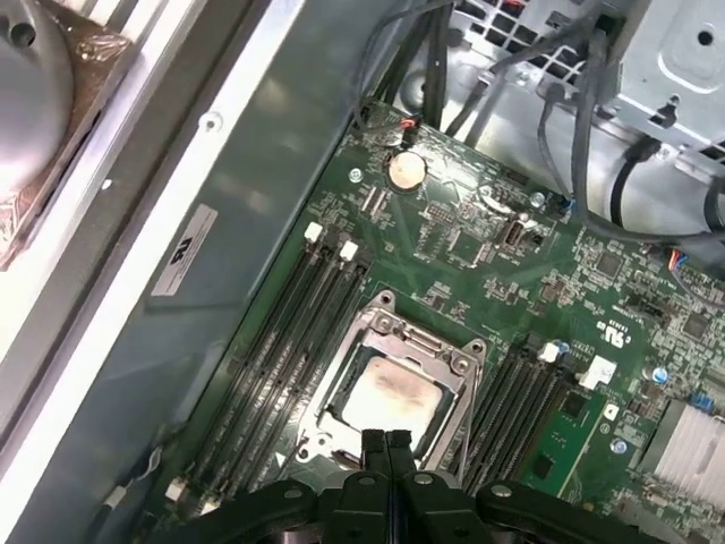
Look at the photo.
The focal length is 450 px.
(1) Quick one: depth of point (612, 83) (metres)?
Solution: Depth: 0.171 m.
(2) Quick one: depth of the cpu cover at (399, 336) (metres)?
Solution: Depth: 0.240 m.
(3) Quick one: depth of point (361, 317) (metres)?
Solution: Depth: 0.241 m.
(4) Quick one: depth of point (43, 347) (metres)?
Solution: Depth: 0.093 m.
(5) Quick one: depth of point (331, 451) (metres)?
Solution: Depth: 0.235 m.
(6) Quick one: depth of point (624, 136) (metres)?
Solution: Depth: 0.261 m.
